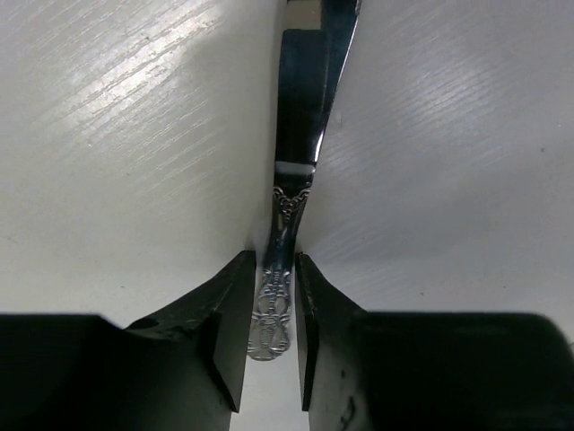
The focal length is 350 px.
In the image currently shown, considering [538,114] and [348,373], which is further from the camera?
[538,114]

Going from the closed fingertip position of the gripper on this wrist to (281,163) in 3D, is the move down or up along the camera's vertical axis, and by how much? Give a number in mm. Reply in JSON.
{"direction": "up", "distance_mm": 35}

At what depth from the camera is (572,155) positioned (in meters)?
0.129

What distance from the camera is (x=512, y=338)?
0.107 ft

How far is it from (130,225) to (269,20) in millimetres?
90

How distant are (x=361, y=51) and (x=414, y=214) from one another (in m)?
0.067

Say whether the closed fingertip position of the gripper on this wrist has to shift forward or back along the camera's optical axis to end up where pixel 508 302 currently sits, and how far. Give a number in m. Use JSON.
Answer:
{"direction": "forward", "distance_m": 0.029}

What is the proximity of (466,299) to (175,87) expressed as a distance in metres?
0.162

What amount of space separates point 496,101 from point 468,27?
27 mm

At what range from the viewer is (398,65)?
4.21 inches

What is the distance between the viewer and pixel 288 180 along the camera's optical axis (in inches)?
4.85

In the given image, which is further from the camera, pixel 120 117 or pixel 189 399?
pixel 120 117

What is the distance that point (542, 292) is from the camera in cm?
17.5

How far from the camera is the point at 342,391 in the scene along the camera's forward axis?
5.0cm

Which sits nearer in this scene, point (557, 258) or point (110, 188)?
point (110, 188)

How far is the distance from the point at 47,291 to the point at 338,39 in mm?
157

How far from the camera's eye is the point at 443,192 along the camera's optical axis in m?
0.136

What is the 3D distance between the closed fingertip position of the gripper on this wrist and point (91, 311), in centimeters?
9.1

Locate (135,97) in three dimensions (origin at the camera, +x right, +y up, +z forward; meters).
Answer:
(-0.047, 0.038, 0.108)

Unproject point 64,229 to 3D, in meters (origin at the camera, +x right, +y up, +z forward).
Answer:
(-0.087, -0.004, 0.136)

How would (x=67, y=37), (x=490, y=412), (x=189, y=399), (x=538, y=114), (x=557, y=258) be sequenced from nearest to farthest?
(x=490, y=412), (x=189, y=399), (x=67, y=37), (x=538, y=114), (x=557, y=258)

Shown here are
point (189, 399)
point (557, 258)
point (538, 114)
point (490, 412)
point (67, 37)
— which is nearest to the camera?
point (490, 412)

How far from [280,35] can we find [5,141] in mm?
95

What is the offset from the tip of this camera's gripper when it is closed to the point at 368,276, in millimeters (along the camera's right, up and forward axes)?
(43, -9, 11)

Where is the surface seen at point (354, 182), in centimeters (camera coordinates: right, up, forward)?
(2.5, 1.3, 13.1)

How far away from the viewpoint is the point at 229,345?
9.9cm

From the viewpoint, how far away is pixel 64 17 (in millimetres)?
95
